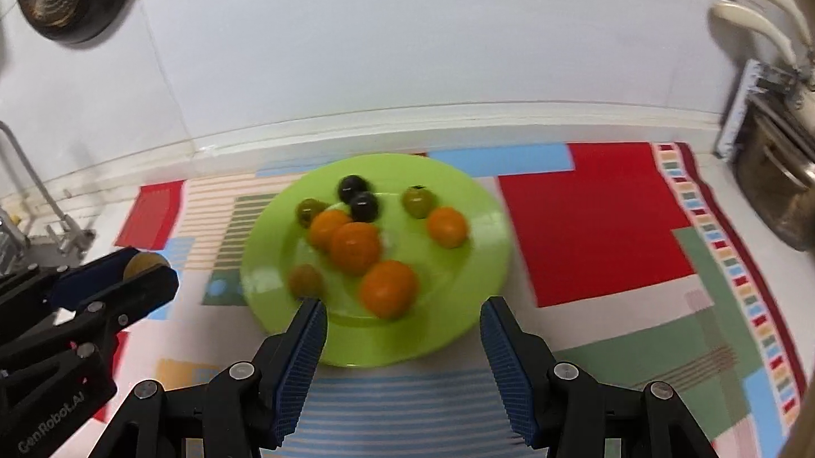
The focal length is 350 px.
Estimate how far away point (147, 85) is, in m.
0.29
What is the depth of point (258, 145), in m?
0.35
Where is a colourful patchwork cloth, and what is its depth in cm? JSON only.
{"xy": [631, 275], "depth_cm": 24.6}
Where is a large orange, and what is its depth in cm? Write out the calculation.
Pixel: (353, 244)
Edge pixels: (353, 274), (357, 222)
Size in pixels = √((357 - 353)² + (274 - 222)²) = 52 px
True size ≈ 3.9 cm
Distance from the camera = focal length × true size / size in pixels = 350 × 3.9 / 52 = 26.2 cm
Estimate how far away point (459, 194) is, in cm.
30.8
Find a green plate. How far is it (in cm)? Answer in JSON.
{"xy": [456, 280], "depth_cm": 25.1}
